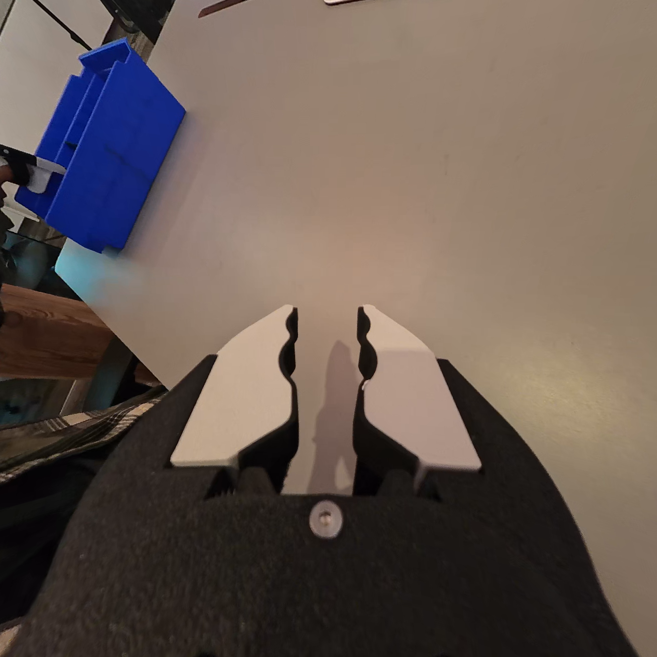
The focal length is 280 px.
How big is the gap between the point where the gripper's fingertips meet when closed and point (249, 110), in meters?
0.395

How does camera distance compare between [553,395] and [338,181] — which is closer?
[553,395]

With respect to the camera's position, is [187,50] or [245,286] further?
[187,50]

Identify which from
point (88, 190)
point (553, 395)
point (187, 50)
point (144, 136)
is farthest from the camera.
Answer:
point (187, 50)

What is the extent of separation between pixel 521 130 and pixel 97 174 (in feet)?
1.752

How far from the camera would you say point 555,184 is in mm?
188

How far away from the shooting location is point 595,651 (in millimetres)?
37

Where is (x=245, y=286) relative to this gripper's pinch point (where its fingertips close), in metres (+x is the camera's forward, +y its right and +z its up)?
(0.170, -0.094, 0.039)

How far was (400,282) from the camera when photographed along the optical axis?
22.6 centimetres

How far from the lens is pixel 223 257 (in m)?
0.343

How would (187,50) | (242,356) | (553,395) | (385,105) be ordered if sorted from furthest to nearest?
(187,50)
(385,105)
(553,395)
(242,356)

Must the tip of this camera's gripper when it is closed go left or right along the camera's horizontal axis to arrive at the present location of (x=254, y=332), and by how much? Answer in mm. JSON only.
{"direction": "left", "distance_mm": 28}

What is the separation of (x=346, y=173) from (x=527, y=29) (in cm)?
17.2

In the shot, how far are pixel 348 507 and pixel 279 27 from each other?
578mm

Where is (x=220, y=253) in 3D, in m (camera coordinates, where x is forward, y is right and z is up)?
(0.347, -0.136, 0.095)

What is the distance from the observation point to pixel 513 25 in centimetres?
22.6

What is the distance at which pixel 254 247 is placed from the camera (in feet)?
1.051

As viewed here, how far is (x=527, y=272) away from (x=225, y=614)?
0.222m

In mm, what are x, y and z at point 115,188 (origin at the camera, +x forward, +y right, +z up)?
(434, -335, 220)

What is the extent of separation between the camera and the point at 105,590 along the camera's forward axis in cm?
4.1

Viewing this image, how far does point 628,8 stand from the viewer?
0.619 feet

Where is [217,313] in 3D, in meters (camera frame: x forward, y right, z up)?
(0.326, -0.132, 0.017)

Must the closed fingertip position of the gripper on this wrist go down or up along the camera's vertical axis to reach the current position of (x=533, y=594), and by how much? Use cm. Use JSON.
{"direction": "down", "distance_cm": 4.9}

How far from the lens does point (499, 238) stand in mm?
198

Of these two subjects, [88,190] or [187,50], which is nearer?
[88,190]

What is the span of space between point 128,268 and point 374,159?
425mm

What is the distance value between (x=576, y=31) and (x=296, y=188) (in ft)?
0.814
